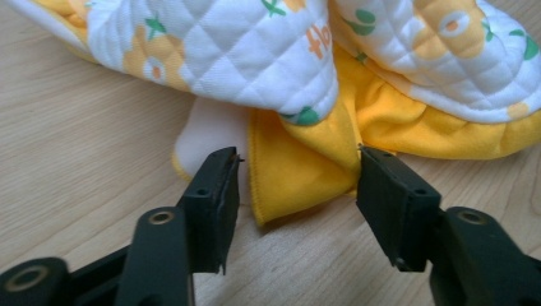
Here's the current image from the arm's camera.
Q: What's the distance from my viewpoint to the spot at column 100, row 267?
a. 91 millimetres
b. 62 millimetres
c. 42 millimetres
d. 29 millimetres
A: b. 62 millimetres
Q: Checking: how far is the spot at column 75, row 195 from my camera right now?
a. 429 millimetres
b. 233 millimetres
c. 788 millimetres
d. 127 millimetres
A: d. 127 millimetres
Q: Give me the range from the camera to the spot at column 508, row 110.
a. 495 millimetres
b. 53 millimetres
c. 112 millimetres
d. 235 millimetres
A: c. 112 millimetres
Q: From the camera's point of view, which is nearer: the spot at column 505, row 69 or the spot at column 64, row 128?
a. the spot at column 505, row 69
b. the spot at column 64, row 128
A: a. the spot at column 505, row 69
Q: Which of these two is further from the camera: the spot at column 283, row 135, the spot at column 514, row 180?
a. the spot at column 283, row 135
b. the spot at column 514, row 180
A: b. the spot at column 514, row 180
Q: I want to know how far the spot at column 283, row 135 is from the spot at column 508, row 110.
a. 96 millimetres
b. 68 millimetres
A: a. 96 millimetres
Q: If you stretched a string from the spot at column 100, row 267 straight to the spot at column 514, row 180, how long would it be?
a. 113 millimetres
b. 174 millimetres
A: b. 174 millimetres
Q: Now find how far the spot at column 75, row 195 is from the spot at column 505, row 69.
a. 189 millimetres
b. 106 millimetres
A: a. 189 millimetres
